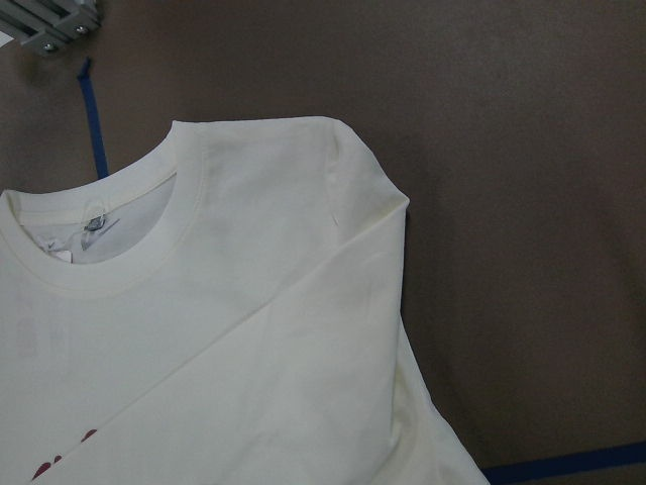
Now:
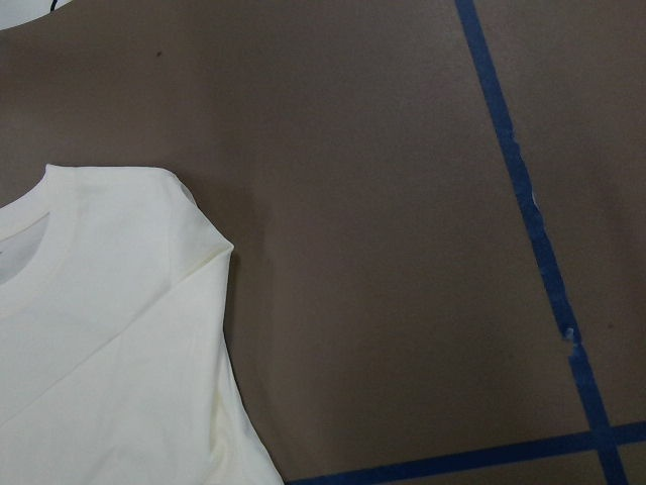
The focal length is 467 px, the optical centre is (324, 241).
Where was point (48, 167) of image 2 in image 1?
[175, 124]
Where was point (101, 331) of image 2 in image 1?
[241, 303]
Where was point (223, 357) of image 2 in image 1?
[400, 325]
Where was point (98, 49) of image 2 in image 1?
out of view
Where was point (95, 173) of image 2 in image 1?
[231, 128]
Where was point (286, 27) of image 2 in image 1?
out of view
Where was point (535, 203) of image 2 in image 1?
out of view
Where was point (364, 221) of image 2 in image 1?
[570, 168]
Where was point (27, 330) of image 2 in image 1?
[151, 304]
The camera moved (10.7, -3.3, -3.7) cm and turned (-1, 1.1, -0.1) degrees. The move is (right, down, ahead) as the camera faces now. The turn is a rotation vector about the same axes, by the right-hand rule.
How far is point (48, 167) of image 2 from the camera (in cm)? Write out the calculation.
Same point in image 1: (175, 124)
Lens distortion: small
Corrected for the turn = (175, 124) rotated by (1, -1.1, 0.1) degrees = (165, 114)
Disparity in x = 165 − 48 = 117 px
Pixels from centre = 165 − 324 = -159 px
Depth = (focal length × move right − pixels from centre × move ahead) ÷ disparity = (467 × 10.7 − (-159) × (-3.7)) ÷ 117 = (4996.9 − 588.3) ÷ 117 = 4408.6 ÷ 117 = 37.7 cm
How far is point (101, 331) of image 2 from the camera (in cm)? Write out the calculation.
Same point in image 1: (241, 303)
Lens distortion: small
Corrected for the turn = (241, 303) rotated by (1, -1.1, 0.1) degrees = (232, 295)
Disparity in x = 232 − 101 = 131 px
Pixels from centre = 232 − 324 = -92 px
Depth = (focal length × move right − pixels from centre × move ahead) ÷ disparity = (467 × 10.7 − (-92) × (-3.7)) ÷ 131 = (4996.9 − 340.4) ÷ 131 = 4656.5 ÷ 131 = 35.5 cm
